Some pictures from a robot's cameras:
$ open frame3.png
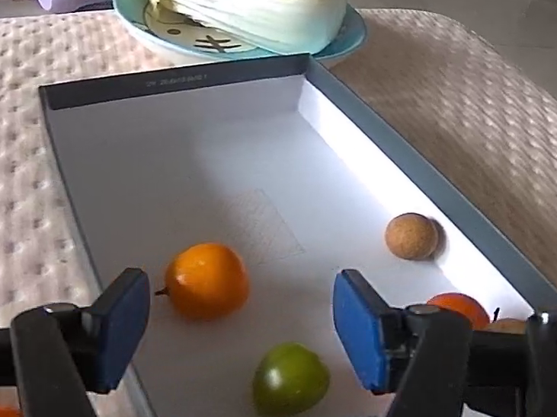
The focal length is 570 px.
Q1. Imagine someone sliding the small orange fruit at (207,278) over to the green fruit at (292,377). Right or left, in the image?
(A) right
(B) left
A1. A

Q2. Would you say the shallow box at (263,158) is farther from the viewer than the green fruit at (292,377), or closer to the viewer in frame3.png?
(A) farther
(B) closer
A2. A

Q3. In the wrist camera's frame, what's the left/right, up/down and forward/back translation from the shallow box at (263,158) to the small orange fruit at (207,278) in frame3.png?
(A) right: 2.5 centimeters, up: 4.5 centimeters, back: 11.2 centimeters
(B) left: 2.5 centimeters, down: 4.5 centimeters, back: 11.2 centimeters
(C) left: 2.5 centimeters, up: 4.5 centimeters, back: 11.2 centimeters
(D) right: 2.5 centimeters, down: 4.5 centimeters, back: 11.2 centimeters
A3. B

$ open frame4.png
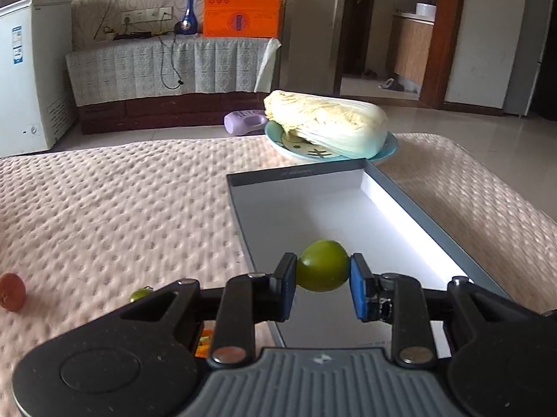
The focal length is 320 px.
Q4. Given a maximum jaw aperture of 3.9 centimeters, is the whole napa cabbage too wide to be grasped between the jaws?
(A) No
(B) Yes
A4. B

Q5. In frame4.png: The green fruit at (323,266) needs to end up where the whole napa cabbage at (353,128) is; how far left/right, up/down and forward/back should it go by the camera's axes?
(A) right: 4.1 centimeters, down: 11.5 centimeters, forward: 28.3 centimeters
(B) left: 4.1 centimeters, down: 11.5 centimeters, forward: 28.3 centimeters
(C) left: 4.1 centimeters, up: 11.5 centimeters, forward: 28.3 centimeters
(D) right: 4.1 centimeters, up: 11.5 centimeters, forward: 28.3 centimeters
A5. D

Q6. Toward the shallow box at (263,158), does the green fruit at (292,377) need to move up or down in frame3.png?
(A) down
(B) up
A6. B

